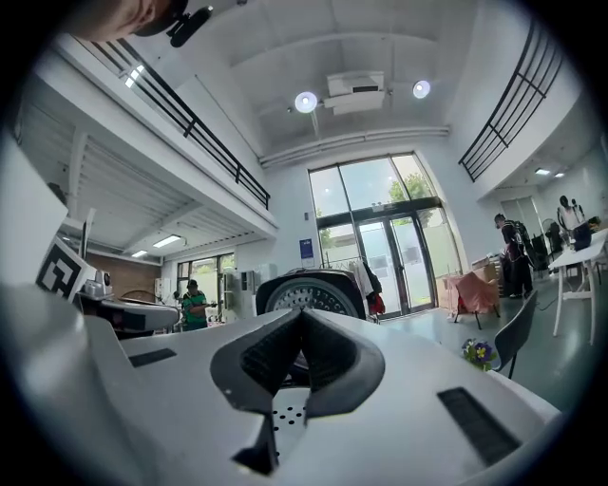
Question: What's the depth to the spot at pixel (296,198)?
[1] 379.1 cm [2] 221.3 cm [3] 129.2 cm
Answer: [1] 379.1 cm

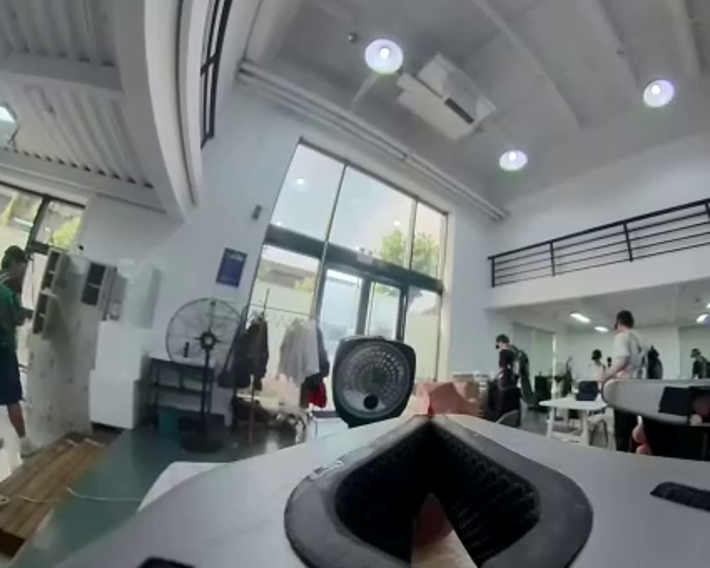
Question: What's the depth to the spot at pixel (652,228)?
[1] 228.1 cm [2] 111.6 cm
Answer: [1] 228.1 cm

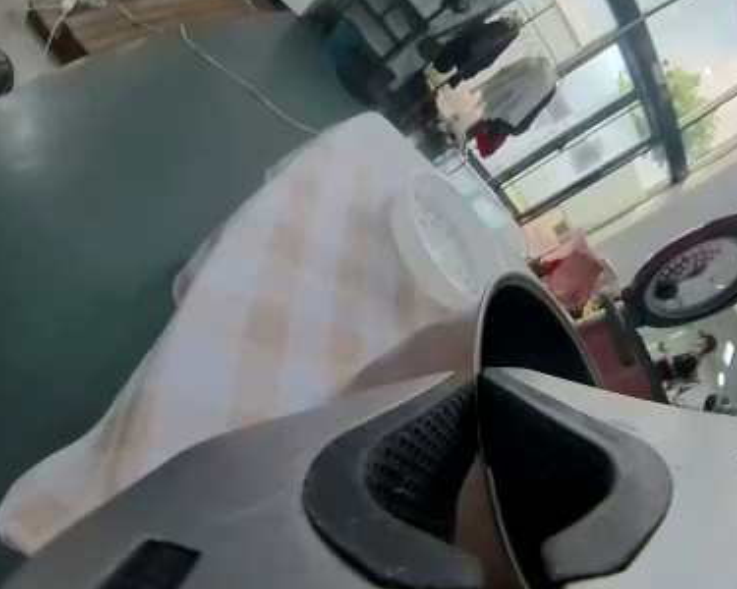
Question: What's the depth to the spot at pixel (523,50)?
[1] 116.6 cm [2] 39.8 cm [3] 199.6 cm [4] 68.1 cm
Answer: [3] 199.6 cm

